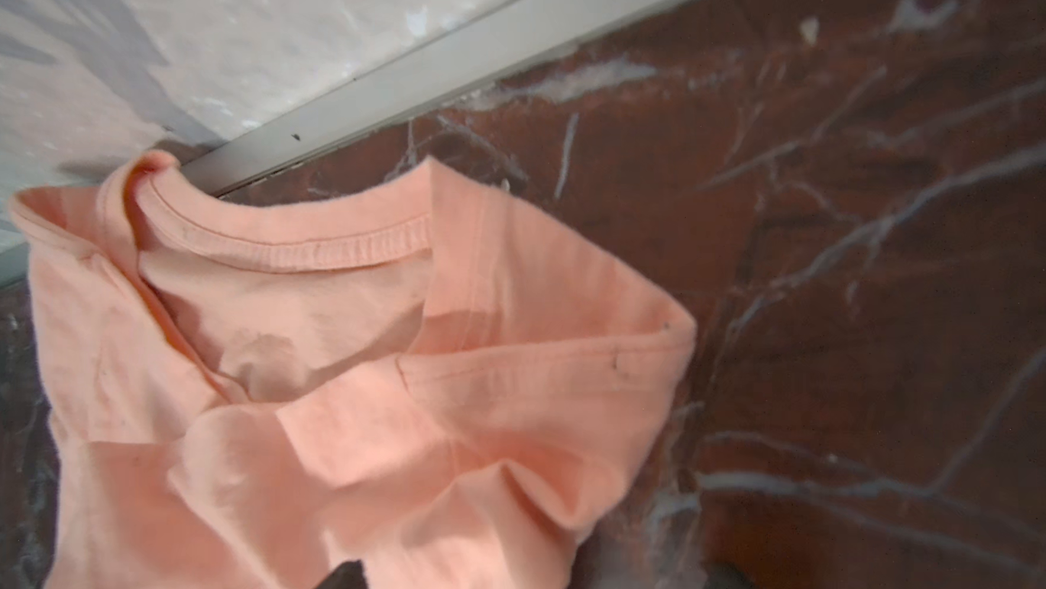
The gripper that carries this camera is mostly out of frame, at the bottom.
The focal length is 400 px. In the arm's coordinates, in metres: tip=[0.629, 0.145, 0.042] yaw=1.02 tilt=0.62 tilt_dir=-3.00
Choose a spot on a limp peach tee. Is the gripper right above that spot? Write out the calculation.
Limp peach tee: pixel (381, 375)
Where the gripper would land: (561, 537)
Error right in the image ≈ -0.051 m
Error up in the image ≈ 0.044 m
Image right, in the arm's axes = (cos(yaw), sin(yaw)) = (cos(1.02), sin(1.02)) = (0.523, 0.852)
Image up, in the arm's axes = (-sin(yaw), cos(yaw)) = (-0.852, 0.523)
Move = error right × image right + error up × image up = -0.051 × (0.523, 0.852) + 0.044 × (-0.852, 0.523) = (-0.064, -0.020) m
Goal = tip + move = (0.629, 0.145) + (-0.064, -0.020) = (0.565, 0.125) m
Distance to move = √((-0.064)² + (-0.020)²) = 0.067 m
Lined up (within 0.02 m)? 0.067 ≥ 0.02, so no
